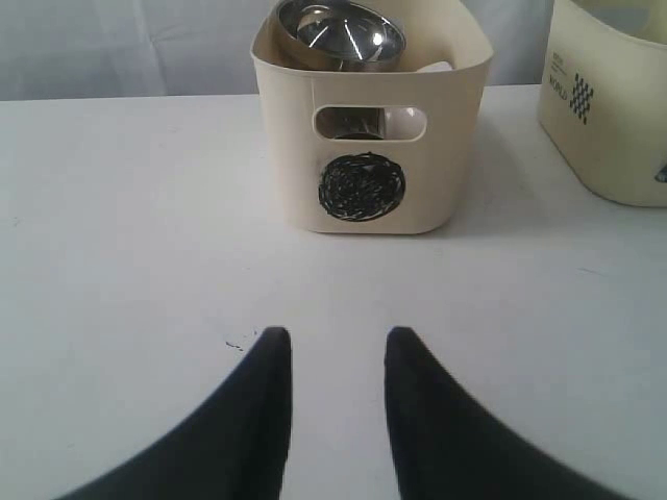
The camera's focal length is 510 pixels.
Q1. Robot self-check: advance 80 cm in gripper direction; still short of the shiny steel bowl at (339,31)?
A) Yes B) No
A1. B

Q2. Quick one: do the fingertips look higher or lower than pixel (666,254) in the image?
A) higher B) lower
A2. B

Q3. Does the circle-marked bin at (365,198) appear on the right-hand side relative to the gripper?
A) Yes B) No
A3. A

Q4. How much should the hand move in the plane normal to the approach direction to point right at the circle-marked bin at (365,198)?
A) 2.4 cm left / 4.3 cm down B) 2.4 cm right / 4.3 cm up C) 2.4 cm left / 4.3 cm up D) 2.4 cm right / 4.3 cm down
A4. D

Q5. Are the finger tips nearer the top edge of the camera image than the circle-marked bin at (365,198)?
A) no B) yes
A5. A

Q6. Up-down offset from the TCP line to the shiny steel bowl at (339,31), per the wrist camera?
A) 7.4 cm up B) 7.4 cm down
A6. A

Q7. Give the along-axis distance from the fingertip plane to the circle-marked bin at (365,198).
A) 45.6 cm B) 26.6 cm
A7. B

